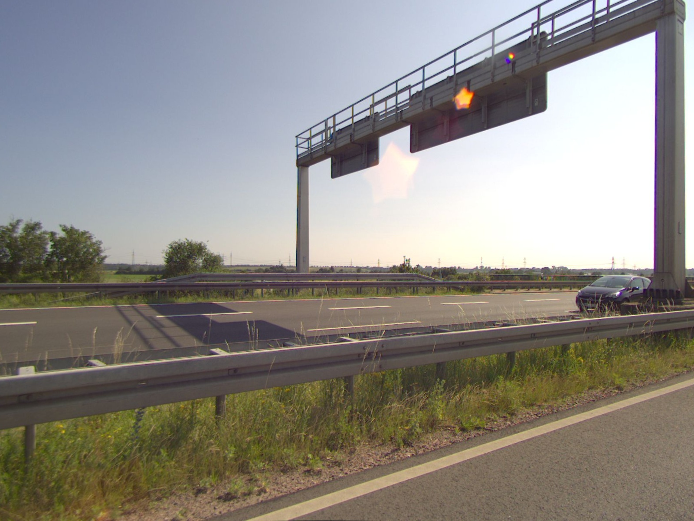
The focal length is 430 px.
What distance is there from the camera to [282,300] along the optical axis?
1713 centimetres

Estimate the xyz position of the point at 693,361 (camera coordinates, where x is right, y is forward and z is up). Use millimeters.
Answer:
(5659, 7273, -1581)

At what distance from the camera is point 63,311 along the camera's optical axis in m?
12.3

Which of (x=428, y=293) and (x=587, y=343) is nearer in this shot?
(x=587, y=343)

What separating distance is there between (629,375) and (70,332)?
10554 millimetres

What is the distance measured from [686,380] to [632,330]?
45.8 inches

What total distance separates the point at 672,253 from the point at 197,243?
747 inches

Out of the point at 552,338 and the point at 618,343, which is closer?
the point at 552,338

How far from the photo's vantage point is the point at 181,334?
31.2ft

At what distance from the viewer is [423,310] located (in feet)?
49.9

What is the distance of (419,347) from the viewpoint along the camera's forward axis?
4489mm

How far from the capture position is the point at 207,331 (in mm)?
9849

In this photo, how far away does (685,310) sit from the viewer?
8.20 metres

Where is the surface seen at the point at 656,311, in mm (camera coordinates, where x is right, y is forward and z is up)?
(5220, 7489, -823)

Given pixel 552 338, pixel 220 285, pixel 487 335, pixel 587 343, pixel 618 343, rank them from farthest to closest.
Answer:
pixel 220 285 > pixel 618 343 > pixel 587 343 > pixel 552 338 > pixel 487 335

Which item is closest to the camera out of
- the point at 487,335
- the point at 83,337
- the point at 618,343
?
the point at 487,335

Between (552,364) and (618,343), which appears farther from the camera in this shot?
(618,343)

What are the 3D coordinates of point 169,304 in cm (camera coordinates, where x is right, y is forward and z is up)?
(-631, 1484, -148)

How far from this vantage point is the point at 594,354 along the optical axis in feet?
20.5

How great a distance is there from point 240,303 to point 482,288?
676 inches

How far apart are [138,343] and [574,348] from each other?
7.86m

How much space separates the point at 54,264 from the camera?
68.5ft

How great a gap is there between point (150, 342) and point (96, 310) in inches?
235
